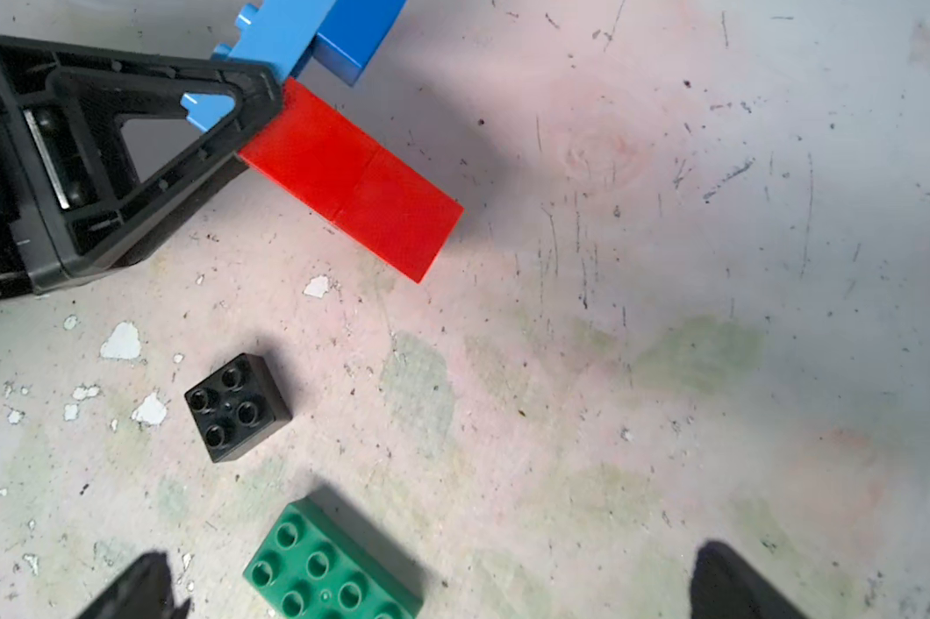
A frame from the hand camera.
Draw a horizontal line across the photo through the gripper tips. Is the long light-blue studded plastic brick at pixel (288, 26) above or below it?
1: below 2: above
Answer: 2
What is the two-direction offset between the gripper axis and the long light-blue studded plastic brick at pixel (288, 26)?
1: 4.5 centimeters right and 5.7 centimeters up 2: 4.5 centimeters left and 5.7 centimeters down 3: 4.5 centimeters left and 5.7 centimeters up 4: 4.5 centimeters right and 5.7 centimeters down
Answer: 3
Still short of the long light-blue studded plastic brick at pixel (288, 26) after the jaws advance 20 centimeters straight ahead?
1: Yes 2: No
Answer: 2
